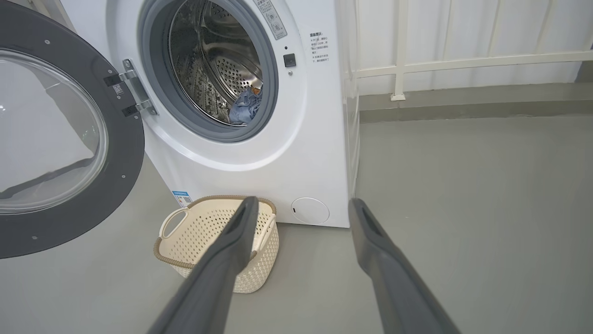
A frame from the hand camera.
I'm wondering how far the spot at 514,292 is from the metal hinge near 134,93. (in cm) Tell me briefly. Between the metal hinge near 134,93 and the spot at 514,292, the distance is 89.6 cm.
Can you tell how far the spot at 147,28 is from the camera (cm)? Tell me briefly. The z-distance from the camera to the spot at 147,28 is 44.3 cm.
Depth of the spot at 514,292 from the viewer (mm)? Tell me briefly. The spot at 514,292 lies at roughly 409 mm from the camera.
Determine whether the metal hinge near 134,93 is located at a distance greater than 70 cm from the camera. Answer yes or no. No
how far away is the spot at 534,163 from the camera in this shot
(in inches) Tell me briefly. The depth of the spot at 534,163 is 27.6 in.
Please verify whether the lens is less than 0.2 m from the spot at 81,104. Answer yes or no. No
